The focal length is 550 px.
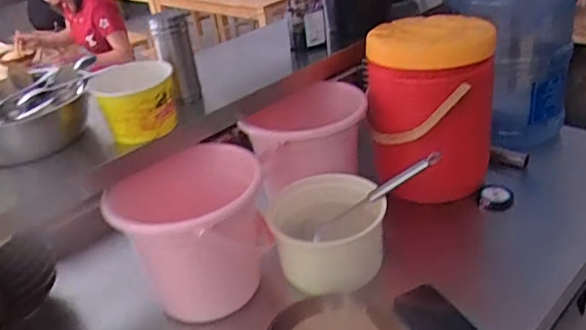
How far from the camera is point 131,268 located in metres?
1.006

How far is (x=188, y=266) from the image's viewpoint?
0.844 metres

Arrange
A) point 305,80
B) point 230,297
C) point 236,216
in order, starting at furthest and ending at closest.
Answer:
point 305,80 > point 230,297 > point 236,216

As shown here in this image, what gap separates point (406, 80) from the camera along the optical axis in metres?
1.048

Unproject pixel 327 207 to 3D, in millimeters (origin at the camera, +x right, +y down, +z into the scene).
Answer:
(67, 84, 1078)

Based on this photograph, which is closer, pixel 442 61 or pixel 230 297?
pixel 230 297

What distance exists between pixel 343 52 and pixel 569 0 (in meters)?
0.533

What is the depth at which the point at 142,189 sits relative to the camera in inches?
36.15

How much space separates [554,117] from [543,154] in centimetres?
9.4

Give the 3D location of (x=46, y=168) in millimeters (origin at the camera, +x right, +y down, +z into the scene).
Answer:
(-404, 5, 894)

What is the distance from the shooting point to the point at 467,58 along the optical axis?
1.020 m

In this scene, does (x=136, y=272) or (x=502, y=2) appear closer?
(x=136, y=272)

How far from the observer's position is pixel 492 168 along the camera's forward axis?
122.0 cm

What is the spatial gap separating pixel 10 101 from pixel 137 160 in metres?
0.254

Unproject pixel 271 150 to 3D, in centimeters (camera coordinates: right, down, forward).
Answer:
(-4.0, -2.7, 101.5)

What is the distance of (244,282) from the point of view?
913 millimetres

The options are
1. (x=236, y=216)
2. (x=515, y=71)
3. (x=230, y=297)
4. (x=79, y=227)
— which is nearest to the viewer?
(x=236, y=216)

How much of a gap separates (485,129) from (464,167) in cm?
9.0

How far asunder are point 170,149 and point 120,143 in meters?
0.080

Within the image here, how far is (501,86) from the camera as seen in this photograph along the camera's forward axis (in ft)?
4.144

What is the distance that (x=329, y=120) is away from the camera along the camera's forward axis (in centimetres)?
121.9

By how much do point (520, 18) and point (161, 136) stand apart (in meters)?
0.828
